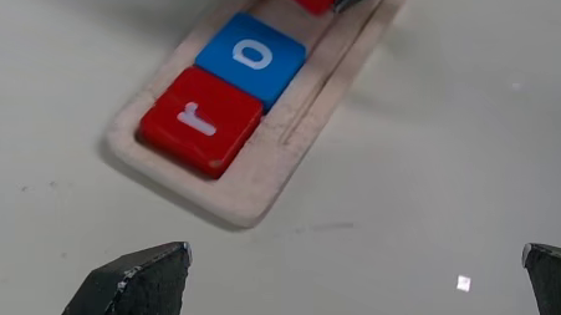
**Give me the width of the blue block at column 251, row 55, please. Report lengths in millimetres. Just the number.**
32

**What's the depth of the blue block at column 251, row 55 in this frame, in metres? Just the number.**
0.172

